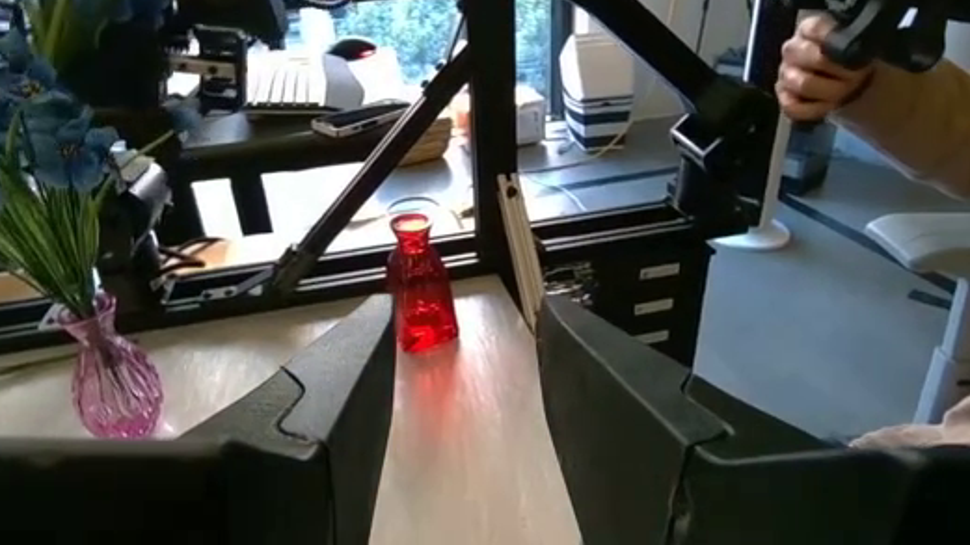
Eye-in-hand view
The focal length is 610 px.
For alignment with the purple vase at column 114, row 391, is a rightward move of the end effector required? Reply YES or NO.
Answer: NO
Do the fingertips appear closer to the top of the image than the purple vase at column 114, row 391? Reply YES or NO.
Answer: YES
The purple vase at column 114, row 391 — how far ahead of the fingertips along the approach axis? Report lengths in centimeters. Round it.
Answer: about 26 cm
